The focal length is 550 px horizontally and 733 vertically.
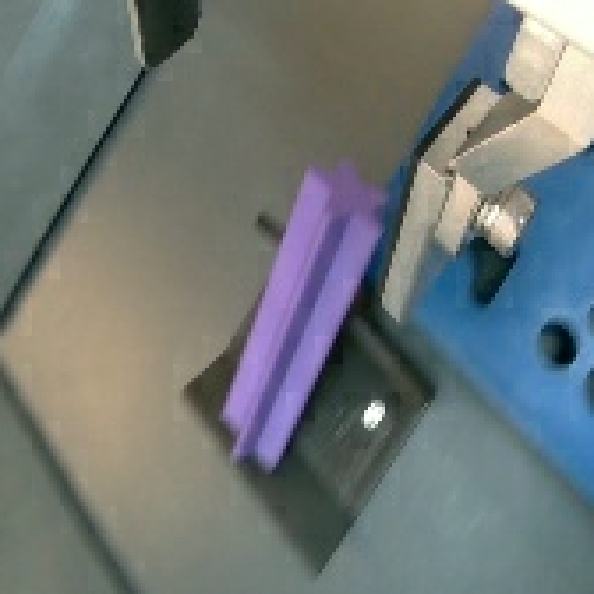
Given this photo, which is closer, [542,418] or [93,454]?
[542,418]

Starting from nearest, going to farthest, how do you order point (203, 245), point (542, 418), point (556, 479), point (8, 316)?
point (542, 418), point (556, 479), point (203, 245), point (8, 316)

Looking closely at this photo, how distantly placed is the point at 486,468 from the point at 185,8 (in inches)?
10.88

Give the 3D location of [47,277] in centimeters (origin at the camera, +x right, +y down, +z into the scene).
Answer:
(-20.6, -1.2, 43.9)

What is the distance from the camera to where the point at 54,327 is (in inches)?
17.11

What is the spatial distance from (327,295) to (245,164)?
5.82 inches

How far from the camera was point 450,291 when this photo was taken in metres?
0.308

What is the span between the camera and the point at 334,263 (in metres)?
0.272

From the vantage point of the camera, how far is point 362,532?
1.185ft

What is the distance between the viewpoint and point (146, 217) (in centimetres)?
41.9

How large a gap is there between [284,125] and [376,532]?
0.214 metres

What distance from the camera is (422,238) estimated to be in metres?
0.118

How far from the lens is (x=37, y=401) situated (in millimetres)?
434

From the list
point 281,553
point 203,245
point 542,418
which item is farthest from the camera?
point 203,245

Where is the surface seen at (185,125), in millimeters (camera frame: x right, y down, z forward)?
(-86, -99, 415)

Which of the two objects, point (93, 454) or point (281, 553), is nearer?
point (281, 553)

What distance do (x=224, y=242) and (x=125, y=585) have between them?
201 millimetres

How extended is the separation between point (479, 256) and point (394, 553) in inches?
5.77

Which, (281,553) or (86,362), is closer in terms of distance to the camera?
(281,553)

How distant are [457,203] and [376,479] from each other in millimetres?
264

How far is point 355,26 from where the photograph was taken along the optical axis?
15.13 inches

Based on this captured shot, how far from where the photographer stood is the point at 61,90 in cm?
40.6

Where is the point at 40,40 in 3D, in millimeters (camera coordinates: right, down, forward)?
(-193, -145, 391)
